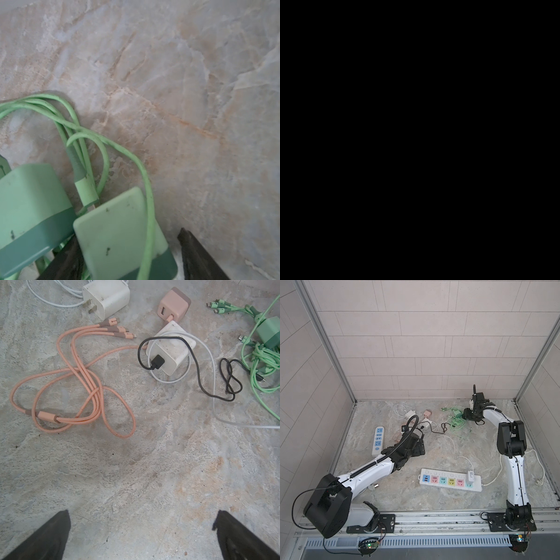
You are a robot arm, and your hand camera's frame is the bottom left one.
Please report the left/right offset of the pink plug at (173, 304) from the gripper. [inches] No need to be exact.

Right by 2in.

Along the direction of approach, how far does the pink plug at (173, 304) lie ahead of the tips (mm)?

260mm.

